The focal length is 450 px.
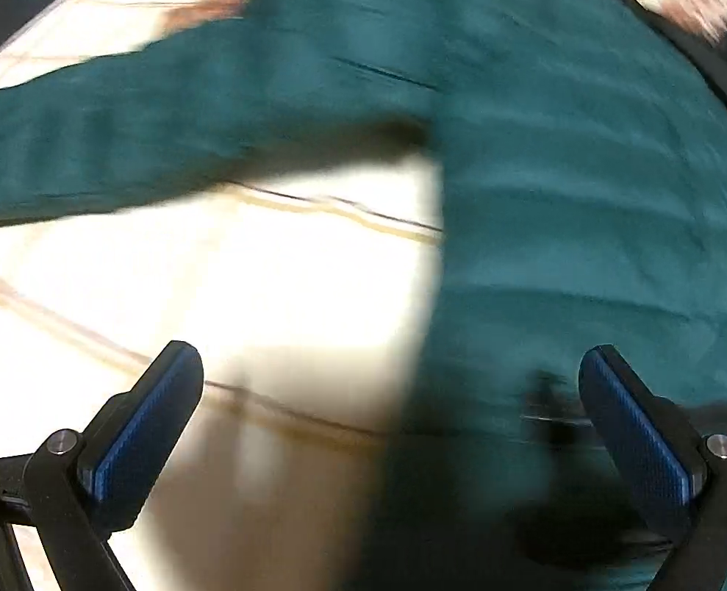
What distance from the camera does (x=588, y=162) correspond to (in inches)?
7.09

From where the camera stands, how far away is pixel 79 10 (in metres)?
0.33

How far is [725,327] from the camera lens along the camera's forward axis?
0.459 feet

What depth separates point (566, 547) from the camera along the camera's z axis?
0.364 ft

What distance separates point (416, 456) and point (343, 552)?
0.04 meters

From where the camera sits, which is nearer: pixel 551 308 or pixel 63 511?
pixel 63 511

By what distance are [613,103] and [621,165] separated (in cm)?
5.2

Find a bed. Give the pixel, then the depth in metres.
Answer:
(117, 305), 0.179 metres

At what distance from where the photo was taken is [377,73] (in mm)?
168

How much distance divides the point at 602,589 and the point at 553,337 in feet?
0.29

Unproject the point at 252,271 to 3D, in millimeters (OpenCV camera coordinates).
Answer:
(-47, -9, 187)

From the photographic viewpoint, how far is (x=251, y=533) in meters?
0.14

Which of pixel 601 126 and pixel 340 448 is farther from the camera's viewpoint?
pixel 601 126

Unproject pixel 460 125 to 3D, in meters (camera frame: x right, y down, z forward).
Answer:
(0.045, -0.078, 0.196)

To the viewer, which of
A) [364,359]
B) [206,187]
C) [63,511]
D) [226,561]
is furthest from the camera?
[206,187]

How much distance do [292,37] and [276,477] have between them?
7.09 inches

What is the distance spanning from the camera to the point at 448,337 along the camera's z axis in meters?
0.14

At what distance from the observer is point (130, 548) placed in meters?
0.13
